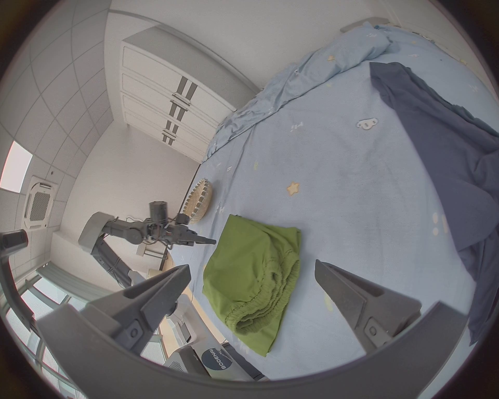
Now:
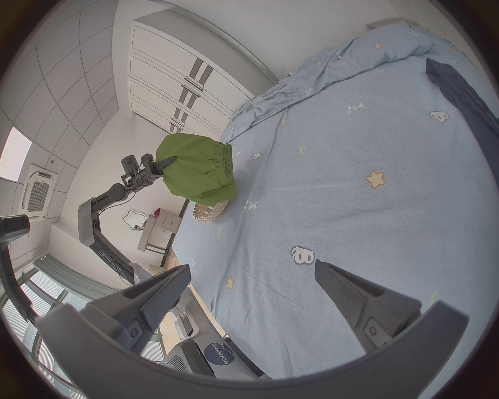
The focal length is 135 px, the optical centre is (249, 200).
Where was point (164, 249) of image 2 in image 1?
[162, 254]
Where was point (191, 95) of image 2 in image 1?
[180, 110]
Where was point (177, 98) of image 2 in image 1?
[167, 111]
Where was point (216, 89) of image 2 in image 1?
[202, 104]
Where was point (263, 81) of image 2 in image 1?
[245, 92]
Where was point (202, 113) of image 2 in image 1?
[191, 125]
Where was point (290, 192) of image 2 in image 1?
[243, 199]
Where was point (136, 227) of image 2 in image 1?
hidden
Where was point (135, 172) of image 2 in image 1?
moved
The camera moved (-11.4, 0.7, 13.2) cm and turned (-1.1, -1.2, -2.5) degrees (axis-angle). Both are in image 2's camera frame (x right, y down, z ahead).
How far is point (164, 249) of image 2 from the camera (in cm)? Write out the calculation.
In image 1: (162, 254)
Lens distortion: too large to triangulate
Estimated depth ≈ 292.2 cm
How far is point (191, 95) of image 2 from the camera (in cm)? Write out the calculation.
In image 1: (180, 110)
Lens distortion: too large to triangulate
Estimated depth ≈ 120.9 cm
